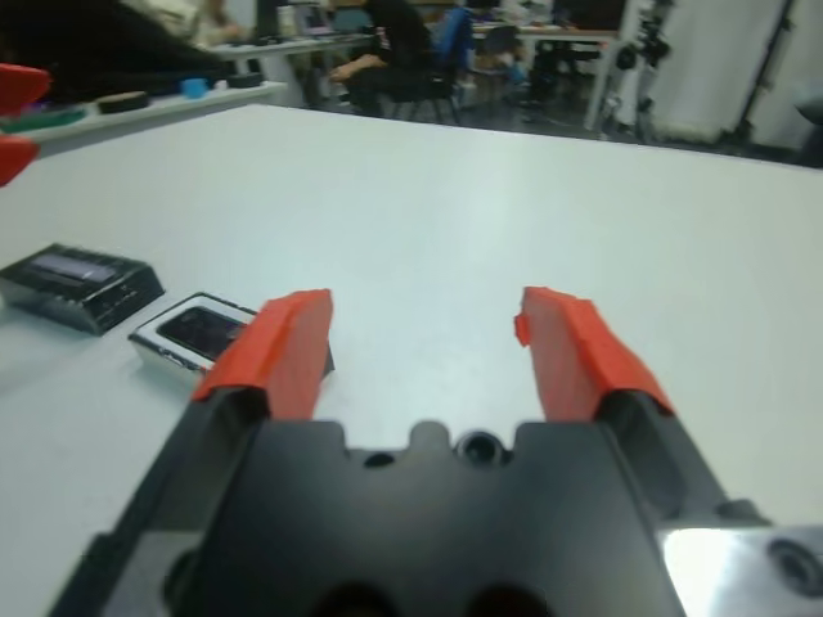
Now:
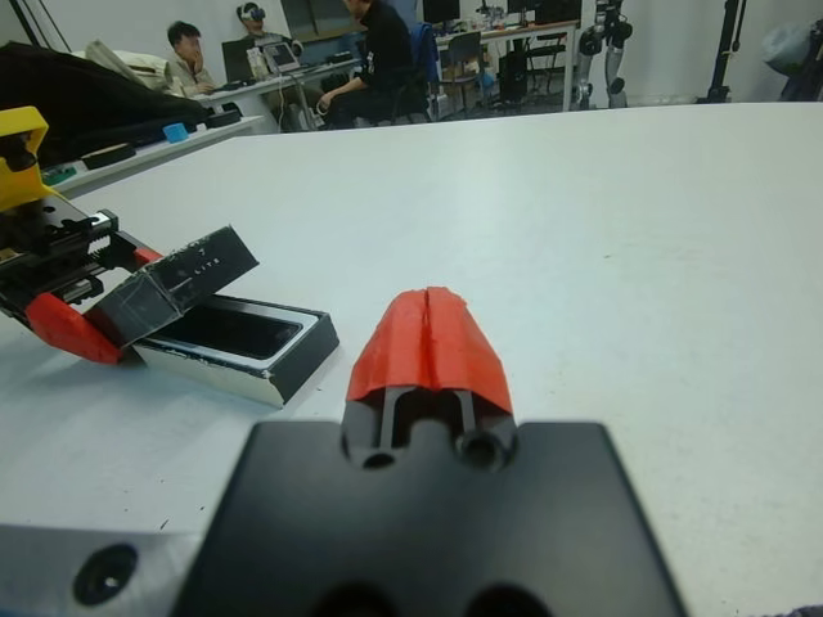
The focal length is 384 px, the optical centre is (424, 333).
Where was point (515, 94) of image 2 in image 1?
[543, 95]
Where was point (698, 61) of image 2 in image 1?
[730, 93]
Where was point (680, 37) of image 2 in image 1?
[716, 66]
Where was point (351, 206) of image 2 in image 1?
[359, 208]
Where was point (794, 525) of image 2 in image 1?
out of view
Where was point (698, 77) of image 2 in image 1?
[727, 108]
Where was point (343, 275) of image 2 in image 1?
[340, 287]
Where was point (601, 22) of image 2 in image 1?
[641, 38]
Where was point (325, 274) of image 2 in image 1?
[323, 282]
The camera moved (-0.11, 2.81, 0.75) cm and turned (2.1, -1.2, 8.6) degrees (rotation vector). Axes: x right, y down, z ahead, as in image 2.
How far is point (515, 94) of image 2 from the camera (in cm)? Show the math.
Same point in image 1: (543, 95)
Lens distortion: small
Without the rotation = (543, 95) rotated by (-2.1, 1.2, -8.6) degrees = (514, 97)
Disparity in y = 97 - 94 = 3 px, too small to triangulate
Depth ≈ 357.0 cm
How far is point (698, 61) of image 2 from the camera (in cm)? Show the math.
Same point in image 1: (730, 93)
Lens distortion: small
Without the rotation = (730, 93) rotated by (-2.1, 1.2, -8.6) degrees = (697, 66)
Disparity in y = 66 - 61 = 5 px, too small to triangulate
Depth ≈ 267.1 cm
